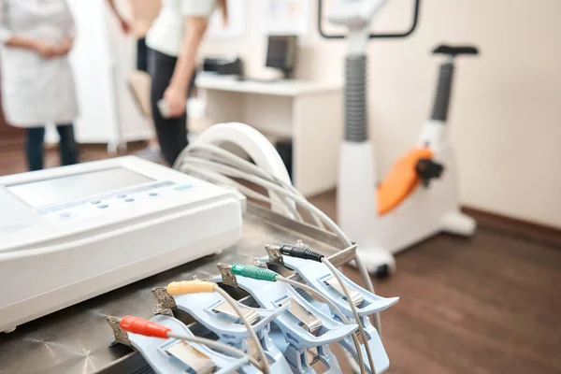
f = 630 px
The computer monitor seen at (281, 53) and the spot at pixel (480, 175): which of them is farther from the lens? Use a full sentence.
Comparing the computer monitor seen at (281, 53) with the spot at pixel (480, 175), the object at greater depth is the computer monitor seen at (281, 53).

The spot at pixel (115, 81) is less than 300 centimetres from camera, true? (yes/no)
No

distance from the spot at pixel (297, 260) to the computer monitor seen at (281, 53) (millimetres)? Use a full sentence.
A straight line from the spot at pixel (297, 260) to the computer monitor seen at (281, 53) would be 3698 millimetres long.

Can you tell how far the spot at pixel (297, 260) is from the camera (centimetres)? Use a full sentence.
The camera is separated from the spot at pixel (297, 260) by 118.7 centimetres.

